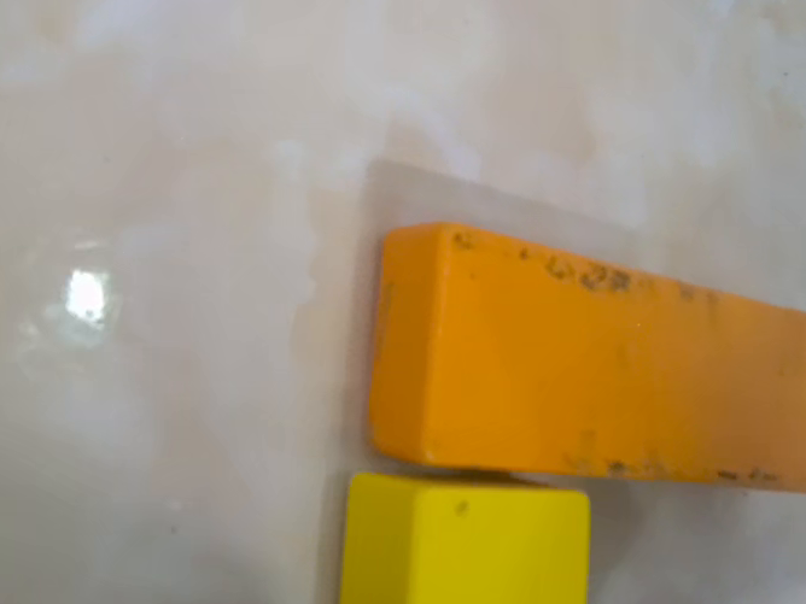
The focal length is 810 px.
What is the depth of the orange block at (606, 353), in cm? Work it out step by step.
True size ≈ 2.7 cm
Opposite edges: (597, 475), (614, 267)
Apparent size = √((614 - 597)² + (475 - 267)²) = 209 px
Depth = focal length × true size / apparent size = 810 × 2.7 / 209 = 10.5 cm
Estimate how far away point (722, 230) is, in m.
0.148
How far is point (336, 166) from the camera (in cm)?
10.9
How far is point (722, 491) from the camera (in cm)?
14.3
